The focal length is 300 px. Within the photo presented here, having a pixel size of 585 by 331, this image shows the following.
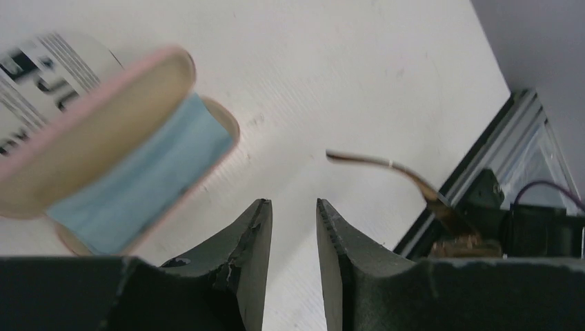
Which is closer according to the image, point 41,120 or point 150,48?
point 41,120

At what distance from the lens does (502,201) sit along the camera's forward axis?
1.620 feet

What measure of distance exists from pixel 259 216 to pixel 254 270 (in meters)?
0.03

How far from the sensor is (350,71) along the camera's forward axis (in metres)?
0.35

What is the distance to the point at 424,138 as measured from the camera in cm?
41.1

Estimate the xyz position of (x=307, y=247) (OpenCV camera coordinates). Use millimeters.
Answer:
(5, 79, 326)

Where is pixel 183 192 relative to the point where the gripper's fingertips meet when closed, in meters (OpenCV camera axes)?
(-0.096, -0.004, 0.094)

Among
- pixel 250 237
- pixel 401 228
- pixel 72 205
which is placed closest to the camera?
pixel 250 237

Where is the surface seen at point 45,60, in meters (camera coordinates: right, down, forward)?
(-0.167, -0.075, 0.186)

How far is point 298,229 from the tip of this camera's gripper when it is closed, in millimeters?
176

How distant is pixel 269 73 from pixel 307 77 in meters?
0.04

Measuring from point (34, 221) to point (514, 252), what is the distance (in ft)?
1.55

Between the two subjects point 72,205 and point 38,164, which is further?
point 72,205

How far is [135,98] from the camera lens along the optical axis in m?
0.21

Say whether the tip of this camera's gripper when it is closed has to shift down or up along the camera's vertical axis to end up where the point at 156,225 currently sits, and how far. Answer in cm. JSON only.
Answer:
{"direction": "down", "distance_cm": 2.1}

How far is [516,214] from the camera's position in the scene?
35.6cm

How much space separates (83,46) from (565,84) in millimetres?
681

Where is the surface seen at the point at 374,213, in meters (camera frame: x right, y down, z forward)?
(0.089, 0.048, 0.371)

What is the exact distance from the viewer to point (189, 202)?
267 mm

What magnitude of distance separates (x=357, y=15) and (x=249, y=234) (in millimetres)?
342

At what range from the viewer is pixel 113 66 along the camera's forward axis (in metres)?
0.21

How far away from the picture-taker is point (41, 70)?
0.18 m

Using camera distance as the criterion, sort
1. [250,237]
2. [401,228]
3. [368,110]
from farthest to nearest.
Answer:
[401,228], [368,110], [250,237]

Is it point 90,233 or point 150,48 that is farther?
point 150,48

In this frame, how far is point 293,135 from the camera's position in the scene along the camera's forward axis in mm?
316

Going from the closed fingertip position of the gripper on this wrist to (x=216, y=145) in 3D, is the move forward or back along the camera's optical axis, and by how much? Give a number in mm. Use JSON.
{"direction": "forward", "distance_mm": 109}

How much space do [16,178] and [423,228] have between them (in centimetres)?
42.4
